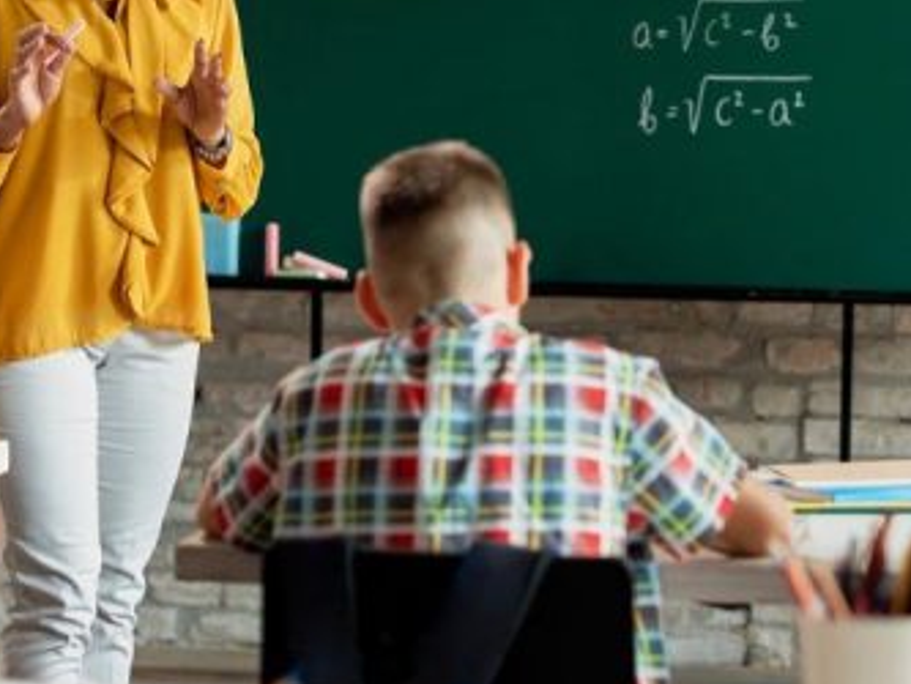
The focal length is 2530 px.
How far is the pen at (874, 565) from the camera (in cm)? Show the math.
Opposite edges: (880, 520), (874, 614)
Physical size parallel to the image plane ≈ 7.5 cm
Size in the image = √((880 - 874)² + (614 - 520)²) = 94 px
Depth = focal length × physical size / size in the image = 2530 × 7.5 / 94 = 201.9 cm
